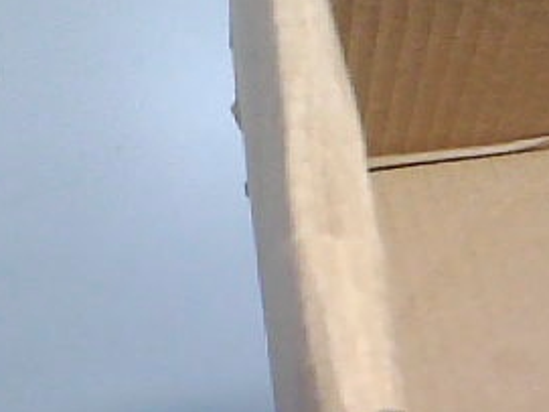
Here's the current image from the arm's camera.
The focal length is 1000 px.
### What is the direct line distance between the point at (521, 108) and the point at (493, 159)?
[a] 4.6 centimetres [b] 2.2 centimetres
b

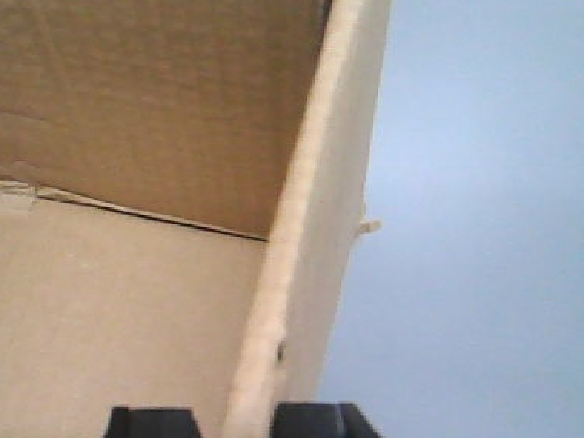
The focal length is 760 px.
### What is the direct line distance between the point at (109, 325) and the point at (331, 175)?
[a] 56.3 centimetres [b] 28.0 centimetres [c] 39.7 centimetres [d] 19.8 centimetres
d

